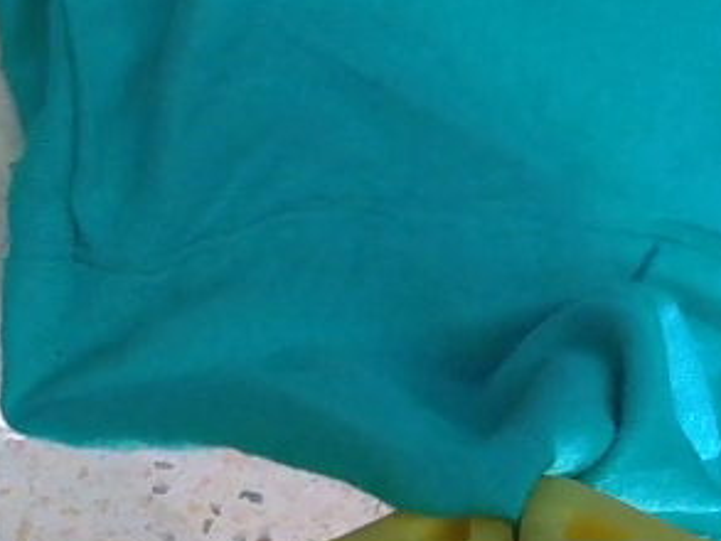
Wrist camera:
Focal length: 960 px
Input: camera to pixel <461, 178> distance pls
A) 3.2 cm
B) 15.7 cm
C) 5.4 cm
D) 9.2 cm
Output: B)
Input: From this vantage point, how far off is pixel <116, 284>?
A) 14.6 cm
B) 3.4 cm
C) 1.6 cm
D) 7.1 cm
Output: A)
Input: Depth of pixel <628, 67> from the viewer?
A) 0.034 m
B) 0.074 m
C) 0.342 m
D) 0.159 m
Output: D)
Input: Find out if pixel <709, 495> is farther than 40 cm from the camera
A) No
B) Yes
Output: A)
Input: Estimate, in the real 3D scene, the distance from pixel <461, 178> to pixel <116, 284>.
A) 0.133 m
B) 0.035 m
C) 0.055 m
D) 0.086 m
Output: C)
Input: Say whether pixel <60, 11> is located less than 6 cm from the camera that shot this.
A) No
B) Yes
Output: A)
